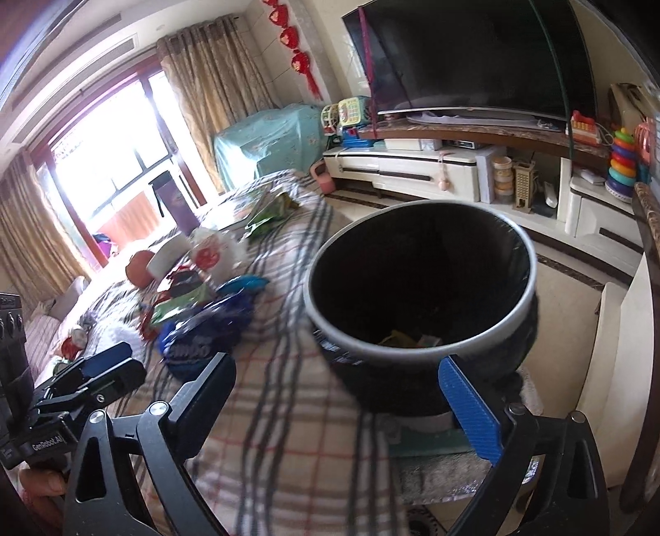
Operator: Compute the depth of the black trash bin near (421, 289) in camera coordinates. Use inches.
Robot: 12.6 inches
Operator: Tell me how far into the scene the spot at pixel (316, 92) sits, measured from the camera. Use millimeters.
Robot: 1590 millimeters
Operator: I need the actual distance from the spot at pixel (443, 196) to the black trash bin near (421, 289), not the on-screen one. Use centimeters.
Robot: 95.2 centimeters
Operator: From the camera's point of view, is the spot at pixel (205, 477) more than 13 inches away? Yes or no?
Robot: no
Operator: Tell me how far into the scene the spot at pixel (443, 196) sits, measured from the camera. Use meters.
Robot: 1.077 meters
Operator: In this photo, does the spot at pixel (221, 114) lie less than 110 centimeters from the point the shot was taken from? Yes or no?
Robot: no
